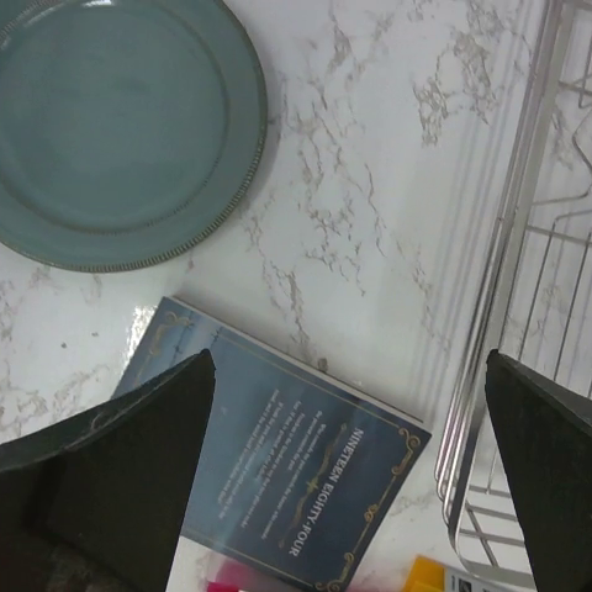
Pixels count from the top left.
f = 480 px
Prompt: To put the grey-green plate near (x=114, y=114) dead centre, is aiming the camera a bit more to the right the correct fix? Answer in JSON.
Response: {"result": "no"}

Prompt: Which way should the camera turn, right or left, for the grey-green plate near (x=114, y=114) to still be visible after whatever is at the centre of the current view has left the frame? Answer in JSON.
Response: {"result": "left"}

